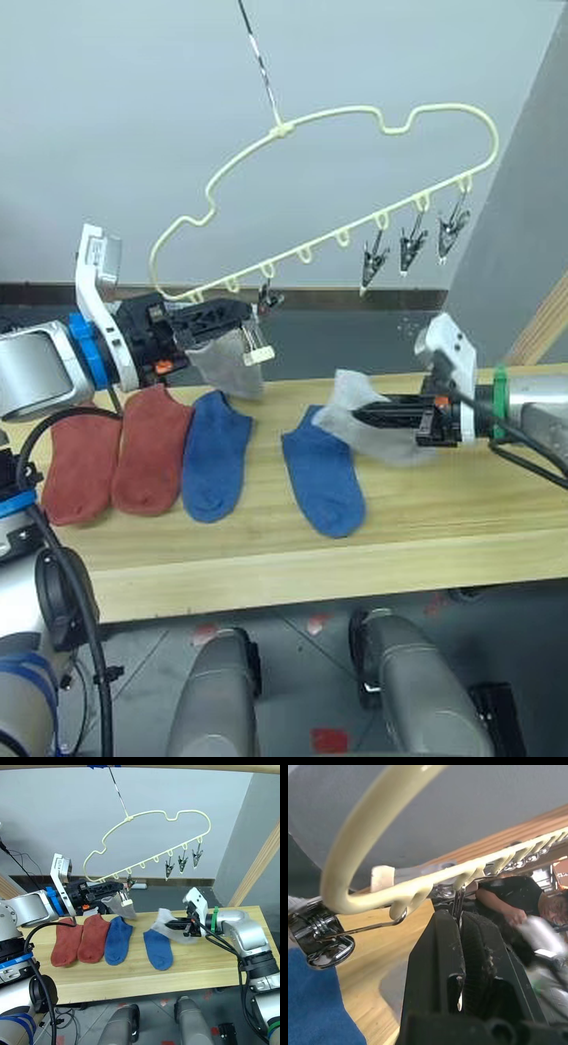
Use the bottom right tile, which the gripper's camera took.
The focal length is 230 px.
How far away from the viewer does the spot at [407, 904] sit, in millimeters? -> Roughly 86 millimeters.
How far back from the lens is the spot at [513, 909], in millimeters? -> Roughly 914 millimeters.
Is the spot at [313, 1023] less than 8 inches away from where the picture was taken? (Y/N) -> N.
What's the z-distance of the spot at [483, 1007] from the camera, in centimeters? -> Roughly 6.4 centimeters.
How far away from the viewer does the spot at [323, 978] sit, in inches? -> Roughly 12.3 inches.
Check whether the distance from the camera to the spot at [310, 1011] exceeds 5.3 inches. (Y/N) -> Y.
